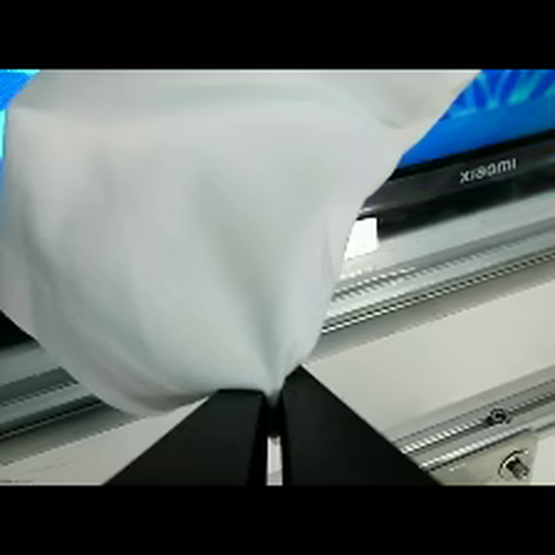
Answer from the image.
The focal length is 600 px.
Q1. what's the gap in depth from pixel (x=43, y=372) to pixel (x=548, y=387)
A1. Approx. 3.9 inches.

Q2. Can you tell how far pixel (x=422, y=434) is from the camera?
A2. Approx. 12.0 inches.

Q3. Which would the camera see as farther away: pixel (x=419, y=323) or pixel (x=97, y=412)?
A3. Pixel (x=419, y=323).

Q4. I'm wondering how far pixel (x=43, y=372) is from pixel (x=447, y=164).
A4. Approx. 7.0 inches.

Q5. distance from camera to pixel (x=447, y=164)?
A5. Approx. 9.5 inches.

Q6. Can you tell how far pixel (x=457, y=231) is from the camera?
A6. Approx. 10.2 inches.

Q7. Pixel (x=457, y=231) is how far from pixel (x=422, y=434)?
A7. Approx. 4.3 inches.

